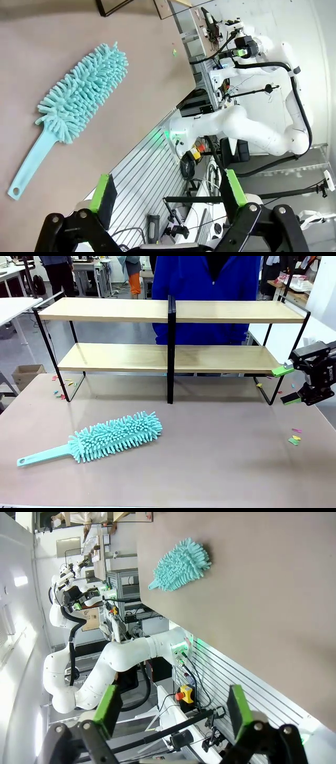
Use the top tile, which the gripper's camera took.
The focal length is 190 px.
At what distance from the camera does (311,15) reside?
2.185 meters

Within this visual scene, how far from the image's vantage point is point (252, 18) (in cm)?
265.8

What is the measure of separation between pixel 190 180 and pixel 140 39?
2.746 ft

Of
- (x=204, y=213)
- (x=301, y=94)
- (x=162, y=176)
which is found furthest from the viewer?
(x=204, y=213)

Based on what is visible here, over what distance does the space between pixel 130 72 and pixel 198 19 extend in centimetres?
153.3

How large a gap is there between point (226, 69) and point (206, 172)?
1.191 meters

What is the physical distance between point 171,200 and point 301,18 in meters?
3.568

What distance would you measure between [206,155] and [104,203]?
1.114 metres

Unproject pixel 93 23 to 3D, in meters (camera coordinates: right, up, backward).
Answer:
(-0.206, 0.292, -0.444)

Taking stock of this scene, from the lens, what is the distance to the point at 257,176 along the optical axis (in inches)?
128.98

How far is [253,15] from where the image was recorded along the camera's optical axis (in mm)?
2627

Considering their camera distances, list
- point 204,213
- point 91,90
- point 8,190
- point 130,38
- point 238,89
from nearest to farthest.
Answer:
point 8,190
point 91,90
point 130,38
point 204,213
point 238,89

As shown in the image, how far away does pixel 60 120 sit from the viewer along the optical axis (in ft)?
1.041

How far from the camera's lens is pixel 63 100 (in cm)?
32.4

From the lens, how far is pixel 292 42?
2.582 metres

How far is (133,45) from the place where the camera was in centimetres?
60.1

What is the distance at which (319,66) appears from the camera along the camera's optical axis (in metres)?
2.544

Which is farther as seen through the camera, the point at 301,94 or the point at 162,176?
the point at 162,176

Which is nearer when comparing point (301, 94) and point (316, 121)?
point (301, 94)

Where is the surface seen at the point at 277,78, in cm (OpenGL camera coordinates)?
(195.7, 90.1, -294.5)

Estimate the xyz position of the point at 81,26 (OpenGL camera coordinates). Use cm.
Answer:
(-22.4, 26.5, -40.8)

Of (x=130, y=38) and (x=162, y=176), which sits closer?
(x=130, y=38)

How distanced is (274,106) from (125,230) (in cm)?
344.0
